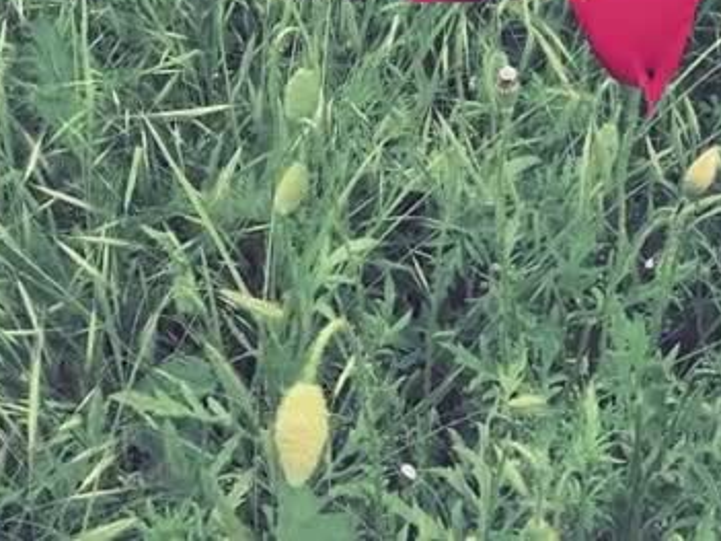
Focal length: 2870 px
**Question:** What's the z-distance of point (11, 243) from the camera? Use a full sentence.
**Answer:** Measured from the camera, point (11, 243) is 1.084 m away.

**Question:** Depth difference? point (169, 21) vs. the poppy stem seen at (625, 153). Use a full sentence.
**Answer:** The distance from the camera to point (169, 21) exceeds that to the poppy stem seen at (625, 153) by 0.279 m.

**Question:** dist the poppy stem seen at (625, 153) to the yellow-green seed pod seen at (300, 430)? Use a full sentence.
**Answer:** The real-world distance between the poppy stem seen at (625, 153) and the yellow-green seed pod seen at (300, 430) is approximately 0.161 m.

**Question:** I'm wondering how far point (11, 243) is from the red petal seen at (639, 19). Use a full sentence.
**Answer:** distance from the red petal seen at (639, 19) to point (11, 243) is roughly 0.299 m

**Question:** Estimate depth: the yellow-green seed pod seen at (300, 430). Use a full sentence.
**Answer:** From where the picture was taken, the yellow-green seed pod seen at (300, 430) is about 0.850 m away.

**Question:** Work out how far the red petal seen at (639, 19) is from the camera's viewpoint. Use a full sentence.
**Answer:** Along the camera's viewing axis, the red petal seen at (639, 19) is 0.908 m out.

